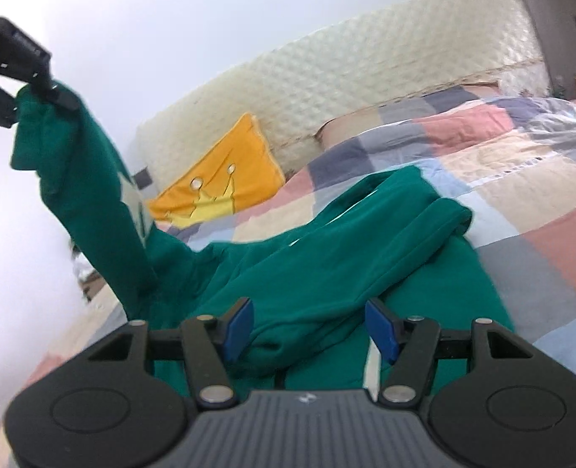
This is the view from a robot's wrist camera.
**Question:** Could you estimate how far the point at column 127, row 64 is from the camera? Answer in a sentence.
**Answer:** The estimated depth of the point at column 127, row 64 from the camera is 123.8 centimetres.

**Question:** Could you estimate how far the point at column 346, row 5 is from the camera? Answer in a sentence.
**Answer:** The estimated depth of the point at column 346, row 5 from the camera is 97.4 centimetres.

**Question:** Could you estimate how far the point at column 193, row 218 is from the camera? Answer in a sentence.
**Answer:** The estimated depth of the point at column 193, row 218 from the camera is 108.1 centimetres.

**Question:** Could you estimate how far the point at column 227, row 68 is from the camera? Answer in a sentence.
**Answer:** The estimated depth of the point at column 227, row 68 from the camera is 117.3 centimetres.

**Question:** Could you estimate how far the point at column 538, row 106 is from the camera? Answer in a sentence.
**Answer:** The estimated depth of the point at column 538, row 106 from the camera is 62.5 centimetres.

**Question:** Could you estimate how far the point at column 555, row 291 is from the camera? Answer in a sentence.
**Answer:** The estimated depth of the point at column 555, row 291 from the camera is 22.4 centimetres.

